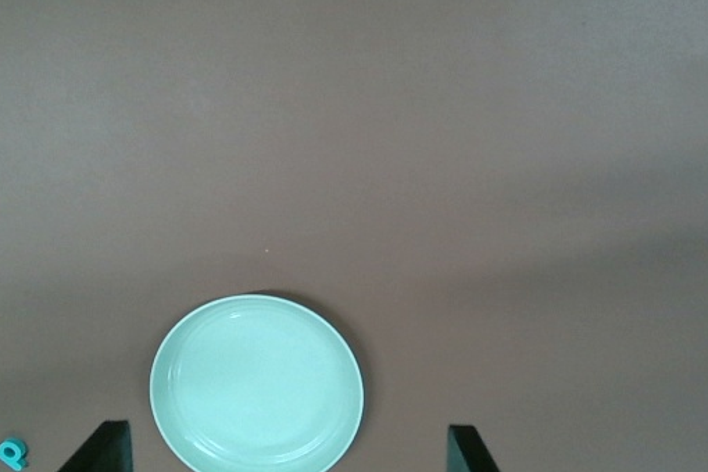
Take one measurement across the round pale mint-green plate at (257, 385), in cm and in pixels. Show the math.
Real size: about 19.9 cm
Edges: (150, 392), (363, 392)
Size in pixels = 363 - 150 = 213 px
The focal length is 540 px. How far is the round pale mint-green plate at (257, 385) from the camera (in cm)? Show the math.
Distance from the camera = focal length * real size / size in pixels = 540 * 19.9 / 213 = 50.5 cm
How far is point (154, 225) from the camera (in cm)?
49.0
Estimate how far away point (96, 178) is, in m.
0.484
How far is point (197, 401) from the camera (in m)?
0.518
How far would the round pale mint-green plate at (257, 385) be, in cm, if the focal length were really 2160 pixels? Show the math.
Distance from the camera = focal length * real size / size in pixels = 2160 * 19.9 / 213 = 201.8 cm
